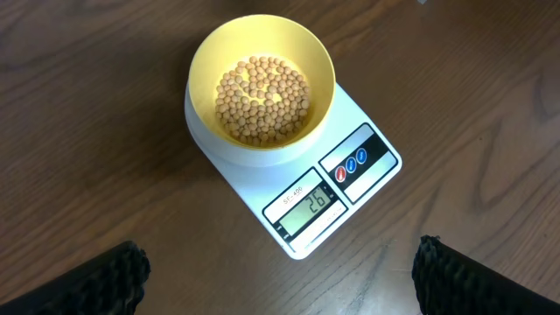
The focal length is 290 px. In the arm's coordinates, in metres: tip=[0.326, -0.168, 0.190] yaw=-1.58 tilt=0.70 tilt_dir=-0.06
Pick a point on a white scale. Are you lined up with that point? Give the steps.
White scale: pixel (302, 193)
Where the gripper would land, going straight down: (272, 239)
Gap right in the picture ≈ 0.029 m
Gap up in the picture ≈ 0.043 m
Picture right, in the arm's axes = (cos(yaw), sin(yaw)) = (cos(-1.58), sin(-1.58)) = (-0.009, -1.000)
Picture up, in the arm's axes = (-sin(yaw), cos(yaw)) = (1.000, -0.009)
Move = gap right · picture right + gap up · picture up = 0.029 · (-0.009, -1.000) + 0.043 · (1.000, -0.009) = (0.043, -0.029) m
Goal = tip + move = (0.326, -0.168) + (0.043, -0.029) = (0.369, -0.197) m
Length of the move = √(0.043² + (-0.029)²) = 0.052 m
Lined up (within 0.02 m)? 0.052 ≥ 0.02, so no
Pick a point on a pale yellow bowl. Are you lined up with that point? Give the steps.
Pale yellow bowl: pixel (255, 35)
Where the gripper would land, going straight down: (272, 239)
Gap right in the picture ≈ -0.019 m
Gap up in the picture ≈ 0.179 m
Picture right, in the arm's axes = (cos(yaw), sin(yaw)) = (cos(-1.58), sin(-1.58)) = (-0.009, -1.000)
Picture up, in the arm's axes = (-sin(yaw), cos(yaw)) = (1.000, -0.009)
Move = gap right · picture right + gap up · picture up = -0.019 · (-0.009, -1.000) + 0.179 · (1.000, -0.009) = (0.179, 0.017) m
Goal = tip + move = (0.326, -0.168) + (0.179, 0.017) = (0.505, -0.151) m
Length of the move = √(0.179² + 0.017²) = 0.180 m
Lined up (within 0.02 m)? 0.180 ≥ 0.02, so no
